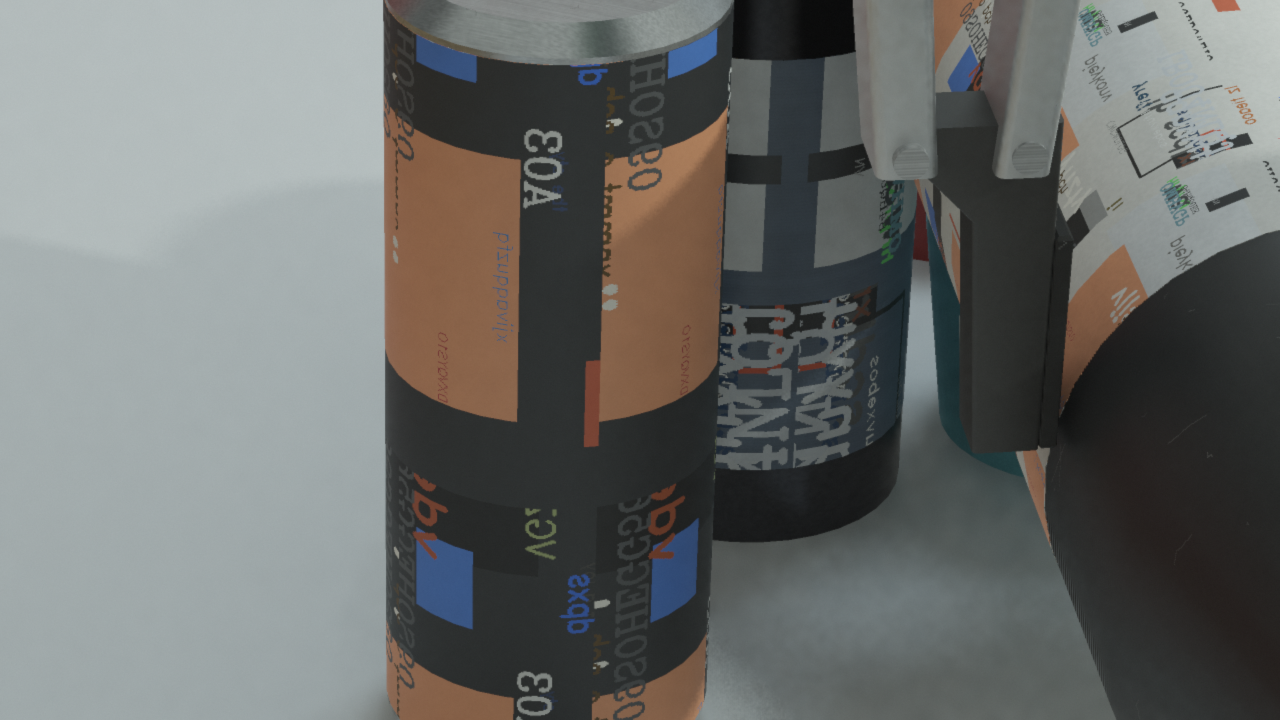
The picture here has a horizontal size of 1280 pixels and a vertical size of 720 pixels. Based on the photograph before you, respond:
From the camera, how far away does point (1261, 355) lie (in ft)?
1.65

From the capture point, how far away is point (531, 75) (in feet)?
1.93

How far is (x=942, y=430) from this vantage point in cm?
75.8

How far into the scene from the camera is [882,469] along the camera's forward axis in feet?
2.39

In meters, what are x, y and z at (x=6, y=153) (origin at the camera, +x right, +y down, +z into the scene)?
(-0.134, -0.044, 0.853)

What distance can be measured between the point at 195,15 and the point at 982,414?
430 mm

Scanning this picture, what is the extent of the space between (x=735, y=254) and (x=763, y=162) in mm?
18

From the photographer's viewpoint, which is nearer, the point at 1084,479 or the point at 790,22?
the point at 1084,479

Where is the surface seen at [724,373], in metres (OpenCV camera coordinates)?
(0.015, 0.002, 0.704)

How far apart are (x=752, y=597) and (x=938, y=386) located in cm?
7.5

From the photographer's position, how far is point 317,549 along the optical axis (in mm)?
714

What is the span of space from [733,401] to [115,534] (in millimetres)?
113

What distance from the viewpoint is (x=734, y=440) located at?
710 mm

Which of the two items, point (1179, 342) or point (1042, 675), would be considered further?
point (1042, 675)

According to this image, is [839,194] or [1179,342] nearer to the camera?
[1179,342]

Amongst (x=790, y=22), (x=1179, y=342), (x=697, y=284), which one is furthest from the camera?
(x=790, y=22)

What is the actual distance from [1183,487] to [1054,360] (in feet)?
0.11

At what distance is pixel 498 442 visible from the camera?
0.62m

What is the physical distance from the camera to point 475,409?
616mm

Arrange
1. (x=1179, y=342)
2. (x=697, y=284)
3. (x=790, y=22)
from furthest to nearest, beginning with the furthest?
(x=790, y=22)
(x=697, y=284)
(x=1179, y=342)

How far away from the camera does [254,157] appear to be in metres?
0.85

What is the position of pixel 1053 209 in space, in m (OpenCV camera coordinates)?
(0.052, -0.019, 0.510)

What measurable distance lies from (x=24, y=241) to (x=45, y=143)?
0.05 meters
